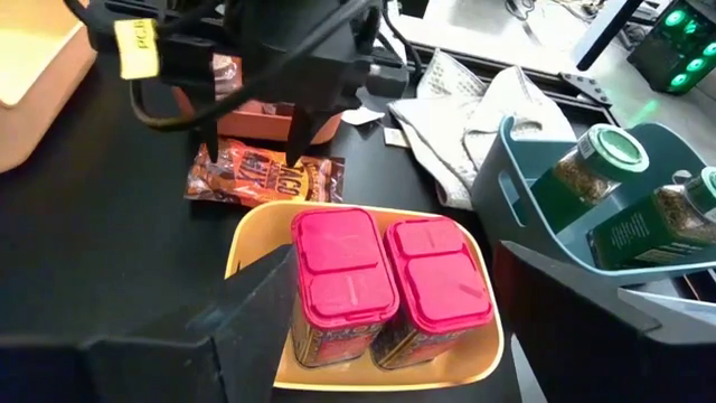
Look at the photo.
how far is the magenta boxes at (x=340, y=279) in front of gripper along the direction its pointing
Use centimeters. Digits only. 5.9
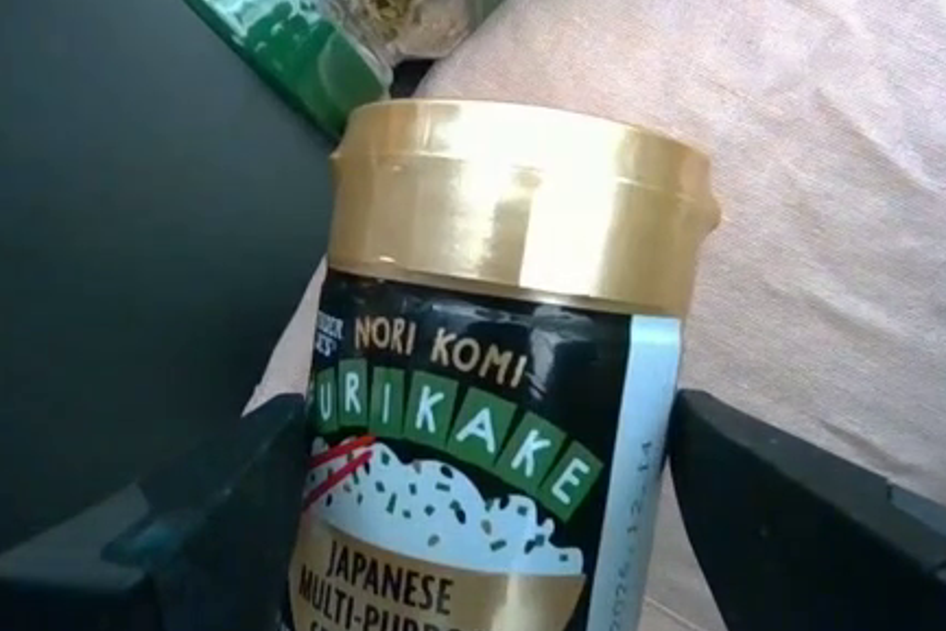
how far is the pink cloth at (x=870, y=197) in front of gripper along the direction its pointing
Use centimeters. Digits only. 3.2
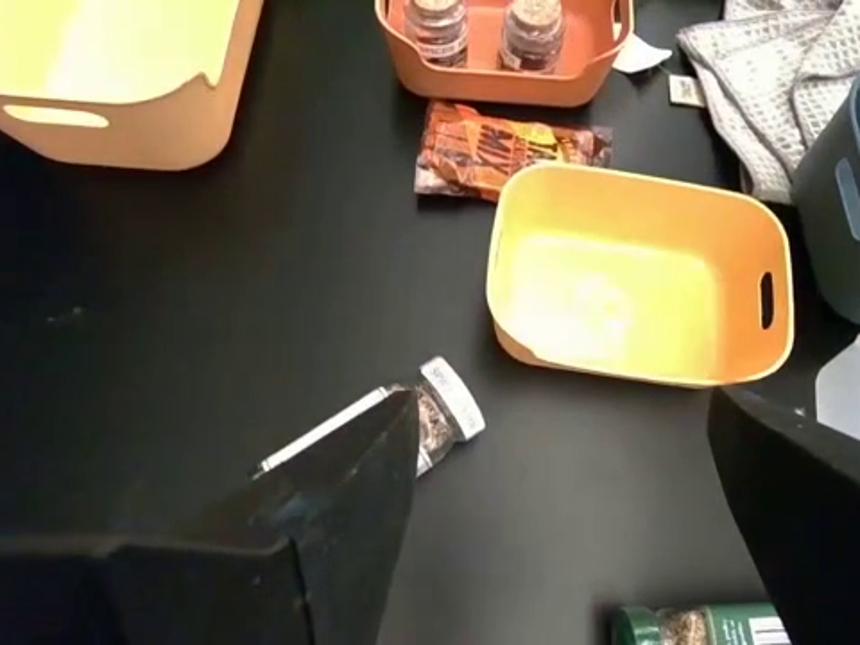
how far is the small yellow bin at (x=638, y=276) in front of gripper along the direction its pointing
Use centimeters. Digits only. 24.6
